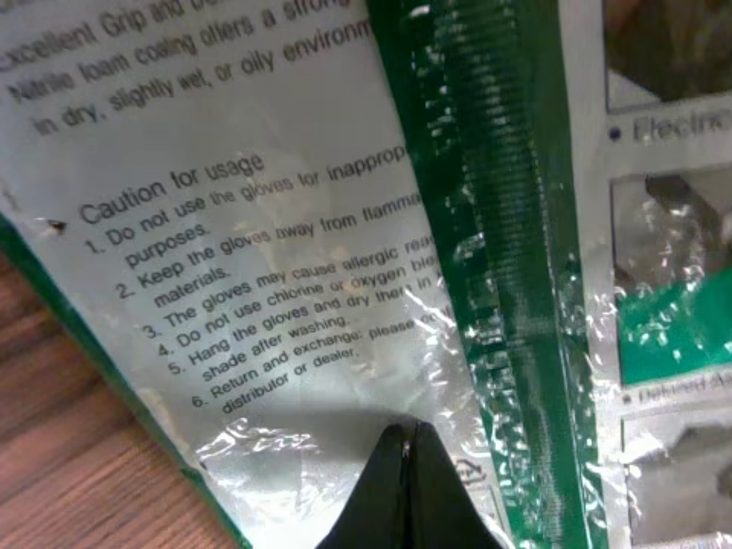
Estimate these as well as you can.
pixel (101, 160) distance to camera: 6.9 cm
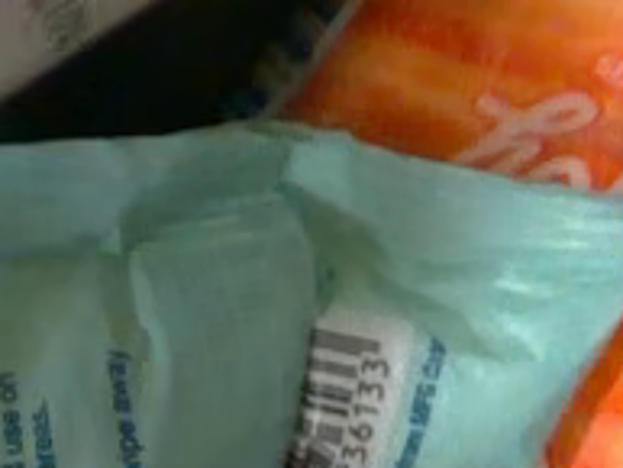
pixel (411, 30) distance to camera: 9.9 cm
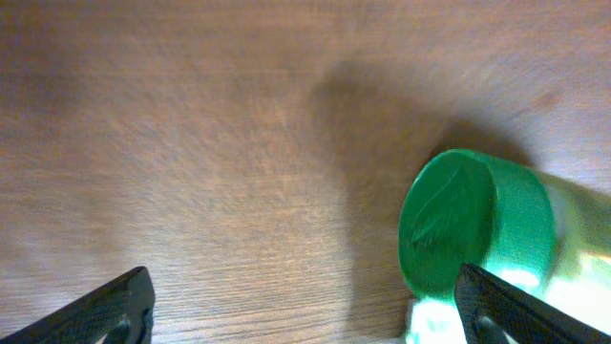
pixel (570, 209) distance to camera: 12.3 cm
